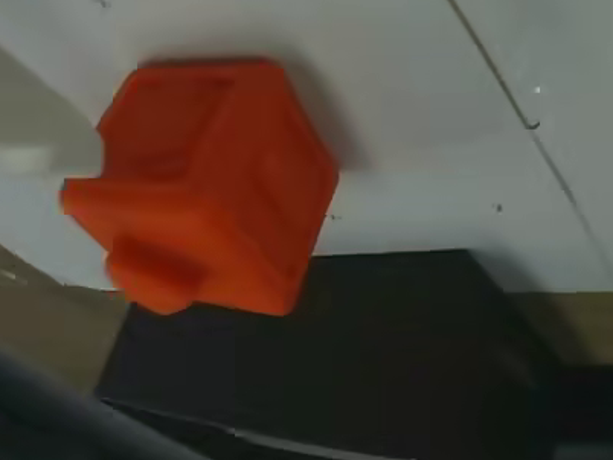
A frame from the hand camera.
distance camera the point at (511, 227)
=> approx. 17 centimeters
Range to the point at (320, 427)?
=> approx. 19 centimeters
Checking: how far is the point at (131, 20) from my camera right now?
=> approx. 15 centimeters
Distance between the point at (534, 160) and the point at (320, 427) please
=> approx. 9 centimeters
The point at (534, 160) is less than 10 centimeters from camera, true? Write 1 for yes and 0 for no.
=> 0
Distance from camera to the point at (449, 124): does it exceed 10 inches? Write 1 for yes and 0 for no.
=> 0
